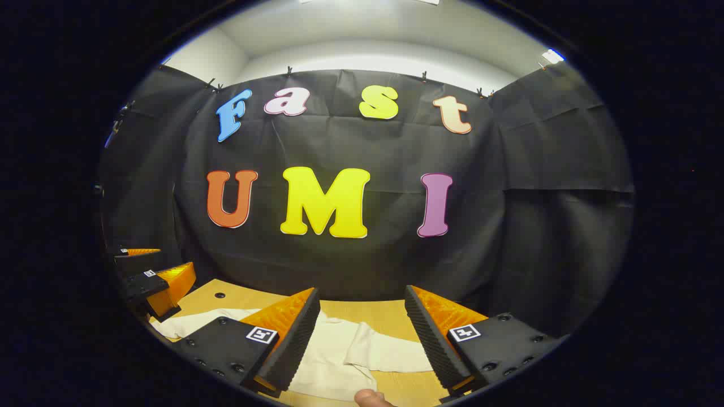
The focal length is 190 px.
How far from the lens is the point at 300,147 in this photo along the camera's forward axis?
726 millimetres

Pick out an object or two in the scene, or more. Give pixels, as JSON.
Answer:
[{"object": "sleeve", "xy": [390, 356]}, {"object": "garment", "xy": [334, 362]}]

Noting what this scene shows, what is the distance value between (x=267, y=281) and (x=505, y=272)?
1176 mm

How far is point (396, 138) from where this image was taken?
76.3 cm

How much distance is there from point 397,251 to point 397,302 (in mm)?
290

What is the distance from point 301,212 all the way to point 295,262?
0.837 ft

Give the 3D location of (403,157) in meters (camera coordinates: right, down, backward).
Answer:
(0.183, -0.254, -0.758)

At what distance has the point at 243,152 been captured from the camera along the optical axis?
685mm

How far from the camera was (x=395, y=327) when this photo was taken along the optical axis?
21.17 inches

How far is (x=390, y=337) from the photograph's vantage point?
46.8 cm

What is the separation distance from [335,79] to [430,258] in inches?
45.37

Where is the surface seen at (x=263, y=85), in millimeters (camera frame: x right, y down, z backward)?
(-557, -790, -676)

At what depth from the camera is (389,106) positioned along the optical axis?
0.760 meters

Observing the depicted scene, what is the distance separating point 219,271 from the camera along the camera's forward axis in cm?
69.0

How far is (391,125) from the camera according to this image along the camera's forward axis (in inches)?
30.00
